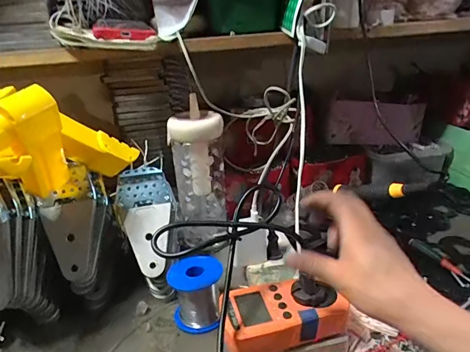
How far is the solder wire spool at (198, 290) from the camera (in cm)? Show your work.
Edge pixels: (195, 255), (195, 334)
Real size ≈ 9.2 cm
Size in pixels = 334 − 255 = 79 px
Focal length ≈ 370 px
Distance from the camera = focal length × real size ÷ size in pixels = 370 × 9.2 ÷ 79 = 43.1 cm
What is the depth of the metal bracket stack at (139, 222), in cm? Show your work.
Edge pixels: (127, 169), (174, 296)
Real size ≈ 17.9 cm
Size in pixels = √((174 − 127)² + (296 − 169)²) = 135 px
Distance from the camera = focal length × real size ÷ size in pixels = 370 × 17.9 ÷ 135 = 49.1 cm
